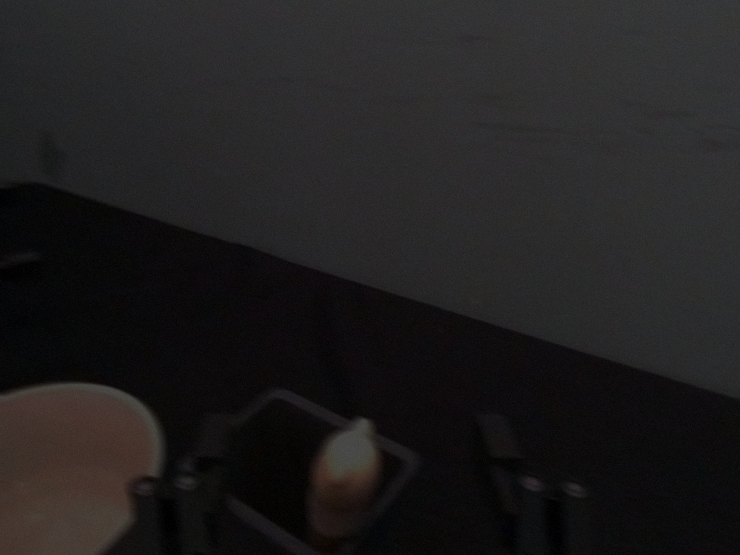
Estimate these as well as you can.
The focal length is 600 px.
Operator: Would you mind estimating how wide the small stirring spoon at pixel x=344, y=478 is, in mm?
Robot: ~17mm
